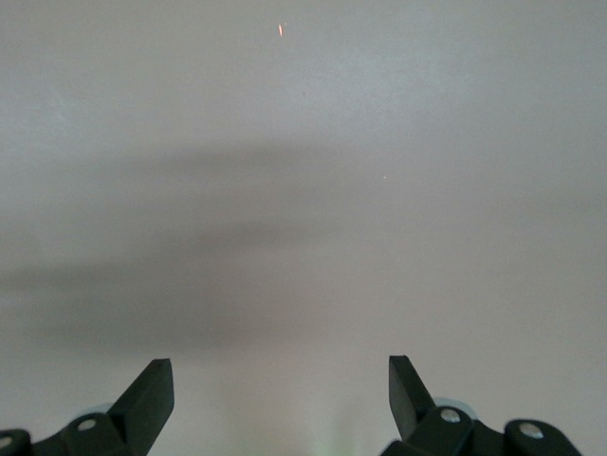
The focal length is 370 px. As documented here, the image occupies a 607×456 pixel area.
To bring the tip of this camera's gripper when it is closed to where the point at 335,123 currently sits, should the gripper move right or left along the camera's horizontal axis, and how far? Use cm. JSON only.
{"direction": "right", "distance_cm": 5.0}

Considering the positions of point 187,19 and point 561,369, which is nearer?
point 187,19

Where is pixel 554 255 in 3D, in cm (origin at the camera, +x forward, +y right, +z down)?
(53.6, 36.6, 3.8)

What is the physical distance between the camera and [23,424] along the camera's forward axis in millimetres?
619

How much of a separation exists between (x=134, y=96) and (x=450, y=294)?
0.525 meters

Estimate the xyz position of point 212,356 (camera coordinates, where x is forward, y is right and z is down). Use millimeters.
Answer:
(584, -148, 203)

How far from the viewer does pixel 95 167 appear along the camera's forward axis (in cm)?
50.0

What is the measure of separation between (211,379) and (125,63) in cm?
48.1

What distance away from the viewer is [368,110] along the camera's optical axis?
480 millimetres

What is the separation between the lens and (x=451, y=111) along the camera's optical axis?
18.89 inches

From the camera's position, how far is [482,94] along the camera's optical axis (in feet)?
1.554

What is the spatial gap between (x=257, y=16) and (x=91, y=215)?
352 millimetres

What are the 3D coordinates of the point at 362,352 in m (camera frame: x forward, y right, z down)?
(0.582, 0.090, 0.196)

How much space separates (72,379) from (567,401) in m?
0.821

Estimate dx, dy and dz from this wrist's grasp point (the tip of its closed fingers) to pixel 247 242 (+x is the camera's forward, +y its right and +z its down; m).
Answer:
(0.367, -0.074, -0.041)

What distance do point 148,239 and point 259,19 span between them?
33.2cm

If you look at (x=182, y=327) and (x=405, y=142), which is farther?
(x=182, y=327)

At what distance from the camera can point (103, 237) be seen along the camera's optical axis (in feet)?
1.732

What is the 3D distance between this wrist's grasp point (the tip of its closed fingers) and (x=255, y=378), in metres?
0.474

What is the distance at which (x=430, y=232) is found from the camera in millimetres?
526

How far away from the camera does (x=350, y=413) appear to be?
615mm

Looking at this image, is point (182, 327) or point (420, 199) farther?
point (182, 327)

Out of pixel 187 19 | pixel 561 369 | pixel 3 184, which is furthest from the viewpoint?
pixel 561 369

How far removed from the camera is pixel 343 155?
1.627 ft

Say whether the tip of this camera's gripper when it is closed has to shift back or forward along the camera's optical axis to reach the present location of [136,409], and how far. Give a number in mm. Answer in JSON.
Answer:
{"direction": "back", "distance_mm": 47}

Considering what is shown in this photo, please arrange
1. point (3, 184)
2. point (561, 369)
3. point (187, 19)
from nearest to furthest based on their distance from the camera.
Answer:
1. point (187, 19)
2. point (3, 184)
3. point (561, 369)

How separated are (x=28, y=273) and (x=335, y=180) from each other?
475 mm
